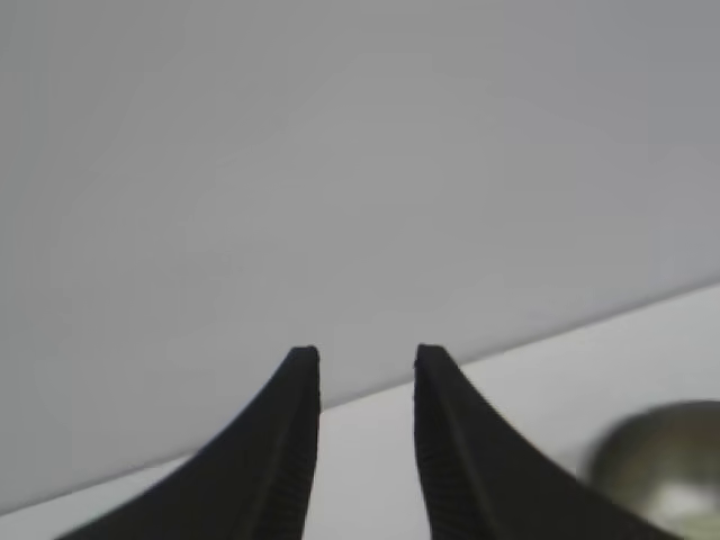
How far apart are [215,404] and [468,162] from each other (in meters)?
0.351

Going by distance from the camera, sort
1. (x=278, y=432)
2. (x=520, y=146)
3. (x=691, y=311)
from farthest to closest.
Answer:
(x=691, y=311) → (x=520, y=146) → (x=278, y=432)

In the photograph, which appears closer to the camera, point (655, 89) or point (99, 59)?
point (99, 59)

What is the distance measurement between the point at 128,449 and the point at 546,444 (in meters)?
0.417

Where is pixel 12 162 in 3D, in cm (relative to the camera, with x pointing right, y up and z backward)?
(-27.1, 7.1, -44.9)

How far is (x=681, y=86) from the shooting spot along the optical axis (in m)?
0.556

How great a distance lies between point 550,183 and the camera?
0.577 meters

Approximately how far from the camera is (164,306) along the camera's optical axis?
1.767 feet

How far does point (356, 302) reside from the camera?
1.930ft

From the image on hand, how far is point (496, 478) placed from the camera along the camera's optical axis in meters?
0.075

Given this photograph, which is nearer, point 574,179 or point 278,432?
point 278,432

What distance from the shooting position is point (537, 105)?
0.532 meters

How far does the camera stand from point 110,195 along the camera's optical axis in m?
0.480

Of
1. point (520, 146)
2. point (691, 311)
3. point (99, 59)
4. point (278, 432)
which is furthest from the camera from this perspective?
point (691, 311)

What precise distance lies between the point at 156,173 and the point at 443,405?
437mm

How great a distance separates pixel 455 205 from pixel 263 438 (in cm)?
49.5

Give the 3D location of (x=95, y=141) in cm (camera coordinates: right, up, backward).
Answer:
(-21.2, 8.9, -45.6)

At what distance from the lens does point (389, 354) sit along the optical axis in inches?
24.74

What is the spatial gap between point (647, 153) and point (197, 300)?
46.5 centimetres

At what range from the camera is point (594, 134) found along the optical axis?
0.562 metres

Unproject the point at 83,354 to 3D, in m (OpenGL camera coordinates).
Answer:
(-0.262, -0.093, -0.542)

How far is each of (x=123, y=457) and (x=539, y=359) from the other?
464mm

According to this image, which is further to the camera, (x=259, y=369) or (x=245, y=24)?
(x=259, y=369)
